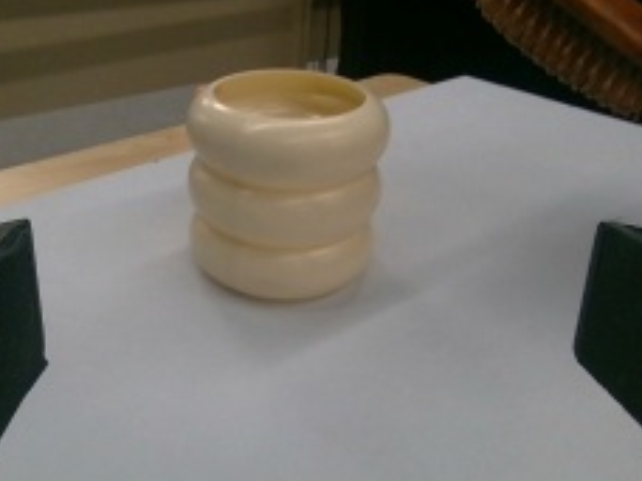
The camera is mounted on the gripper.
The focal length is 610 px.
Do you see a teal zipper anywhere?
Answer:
no
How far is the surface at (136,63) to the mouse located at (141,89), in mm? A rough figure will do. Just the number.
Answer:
not in this picture
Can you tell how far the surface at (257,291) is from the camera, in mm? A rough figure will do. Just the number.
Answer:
315
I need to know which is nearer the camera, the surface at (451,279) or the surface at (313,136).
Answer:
surface at (313,136)
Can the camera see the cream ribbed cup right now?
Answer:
yes
